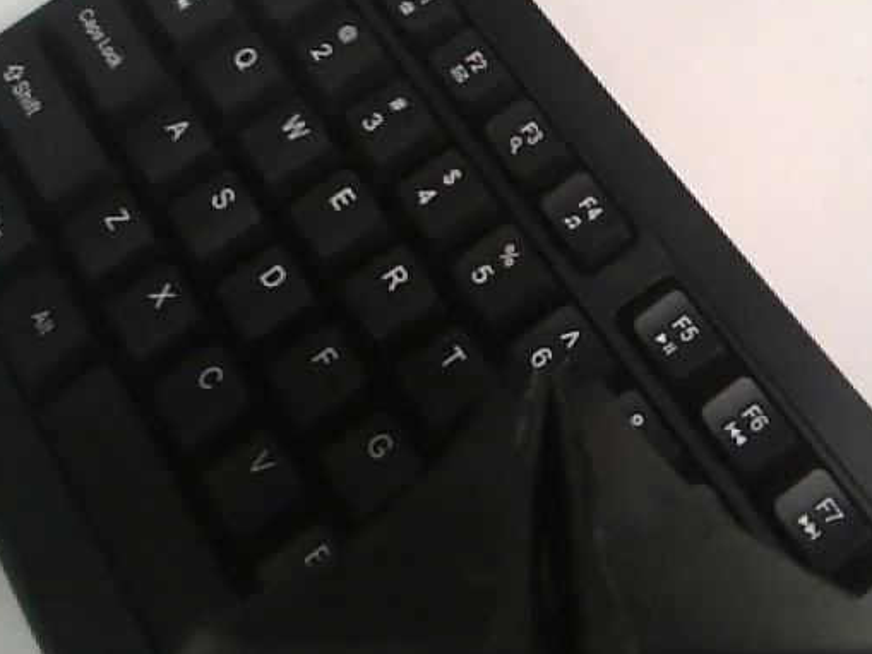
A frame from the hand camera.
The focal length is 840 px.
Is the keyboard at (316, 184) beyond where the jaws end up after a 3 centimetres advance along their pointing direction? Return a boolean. True
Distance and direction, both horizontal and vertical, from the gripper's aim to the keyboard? 4.5 centimetres to the left; 2.4 centimetres up.
